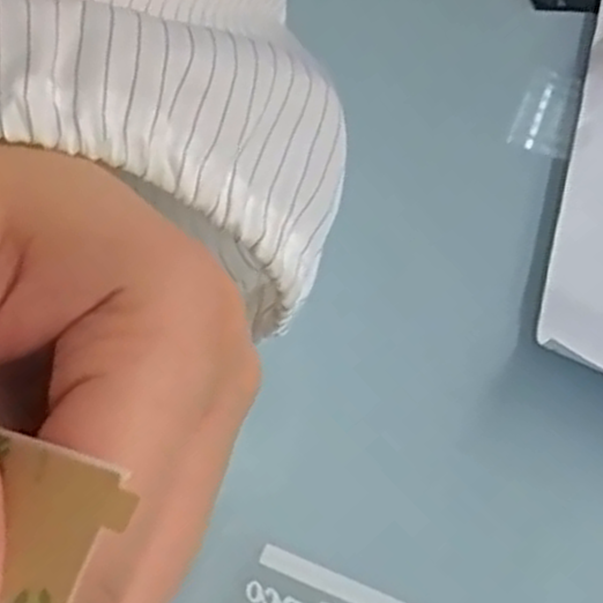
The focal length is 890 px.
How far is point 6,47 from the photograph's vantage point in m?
0.149

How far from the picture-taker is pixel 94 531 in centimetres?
11.0

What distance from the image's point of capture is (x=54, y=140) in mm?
146

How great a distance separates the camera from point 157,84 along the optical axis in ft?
0.524

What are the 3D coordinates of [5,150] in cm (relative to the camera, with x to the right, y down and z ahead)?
(-4.9, -2.5, 14.2)

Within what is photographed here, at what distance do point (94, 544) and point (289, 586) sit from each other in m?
0.088

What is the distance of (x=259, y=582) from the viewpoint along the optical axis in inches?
7.45

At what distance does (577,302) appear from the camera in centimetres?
24.3

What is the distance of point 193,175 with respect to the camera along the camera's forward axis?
16.6 centimetres

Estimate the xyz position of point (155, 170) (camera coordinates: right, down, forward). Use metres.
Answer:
(-0.027, -0.024, 0.159)

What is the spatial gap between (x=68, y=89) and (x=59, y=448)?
0.216ft

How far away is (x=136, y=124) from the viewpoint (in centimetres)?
15.7

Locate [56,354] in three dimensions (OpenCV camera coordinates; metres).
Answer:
(-0.037, 0.008, 0.134)

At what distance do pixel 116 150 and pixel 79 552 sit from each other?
0.236 feet

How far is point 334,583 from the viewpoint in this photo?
0.190 meters
